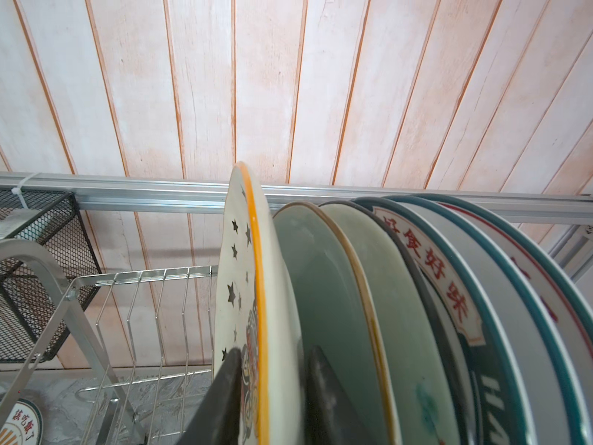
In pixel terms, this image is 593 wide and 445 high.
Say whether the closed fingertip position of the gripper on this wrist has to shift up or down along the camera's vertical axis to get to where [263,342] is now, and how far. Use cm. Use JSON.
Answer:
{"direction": "up", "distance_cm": 2.0}

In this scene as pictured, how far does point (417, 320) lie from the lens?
92 millimetres

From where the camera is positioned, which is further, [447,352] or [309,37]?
[309,37]

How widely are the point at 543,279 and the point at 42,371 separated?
0.724 metres

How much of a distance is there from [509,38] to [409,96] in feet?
0.375

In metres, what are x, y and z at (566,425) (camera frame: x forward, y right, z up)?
(0.088, 0.085, -0.060)

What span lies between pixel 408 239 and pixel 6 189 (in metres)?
0.399

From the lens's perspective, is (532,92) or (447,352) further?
(532,92)

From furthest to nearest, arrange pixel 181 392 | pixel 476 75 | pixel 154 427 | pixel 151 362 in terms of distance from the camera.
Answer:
1. pixel 151 362
2. pixel 181 392
3. pixel 154 427
4. pixel 476 75

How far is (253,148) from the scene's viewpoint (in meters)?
0.323

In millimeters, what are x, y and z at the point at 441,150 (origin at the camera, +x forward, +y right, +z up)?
(366, 200, 95)

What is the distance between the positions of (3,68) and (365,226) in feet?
1.305

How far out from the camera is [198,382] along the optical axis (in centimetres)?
47.2

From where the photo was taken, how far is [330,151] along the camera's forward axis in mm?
343

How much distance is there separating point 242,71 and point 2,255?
0.262m

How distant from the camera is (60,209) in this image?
0.814 feet

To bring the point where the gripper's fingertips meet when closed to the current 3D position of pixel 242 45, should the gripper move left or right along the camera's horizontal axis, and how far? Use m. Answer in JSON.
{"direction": "left", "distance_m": 0.050}

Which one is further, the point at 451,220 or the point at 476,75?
the point at 476,75

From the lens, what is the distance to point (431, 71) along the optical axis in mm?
312

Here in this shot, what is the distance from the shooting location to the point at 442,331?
0.299ft

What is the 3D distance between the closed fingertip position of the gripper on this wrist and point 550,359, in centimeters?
9.8

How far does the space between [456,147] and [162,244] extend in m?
0.450

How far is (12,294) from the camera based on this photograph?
19.5 centimetres

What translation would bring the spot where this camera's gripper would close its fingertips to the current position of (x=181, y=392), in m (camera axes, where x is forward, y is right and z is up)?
(0.360, -0.209, -0.252)

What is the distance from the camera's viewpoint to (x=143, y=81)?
26.6cm

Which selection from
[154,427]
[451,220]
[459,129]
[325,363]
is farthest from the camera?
[154,427]

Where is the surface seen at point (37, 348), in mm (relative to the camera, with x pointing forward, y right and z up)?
(171, -197, -90)
